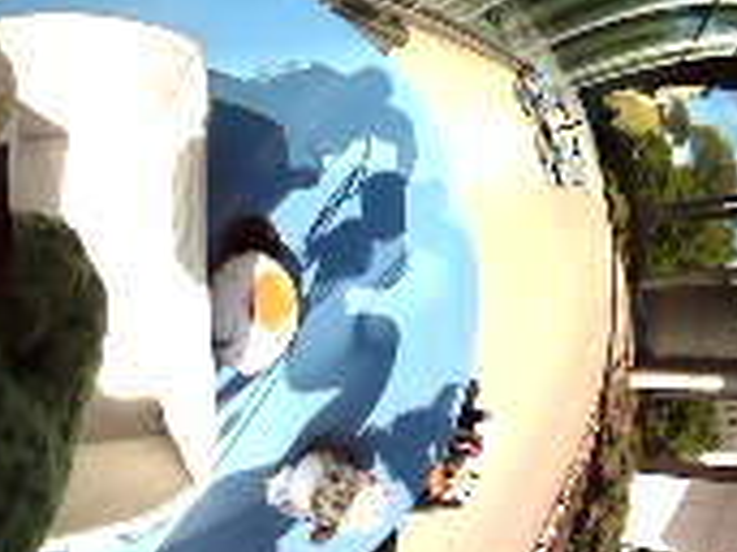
<question>Measure how far the point at [493, 429] and the point at [243, 247] are from each other.
(a) 2.76 m (b) 1.91 m</question>
<answer>(b)</answer>
<question>Of the point at [200, 377] and the point at [243, 247], is the latter farther from the camera?
(a) Yes (b) No</question>
<answer>(a)</answer>
<question>Of the two, the point at [454, 459] and the point at [571, 316], which one is farther back?
(a) the point at [571, 316] (b) the point at [454, 459]</question>
<answer>(a)</answer>
<question>At what distance from the camera does the point at [493, 429] appear?
(a) 0.61 m (b) 0.87 m (c) 1.24 m (d) 1.77 m</question>
<answer>(d)</answer>
<question>Depth check: which is nearer the camera, the point at [355, 299] or the point at [75, 209]?
(a) the point at [355, 299] (b) the point at [75, 209]</question>
<answer>(b)</answer>
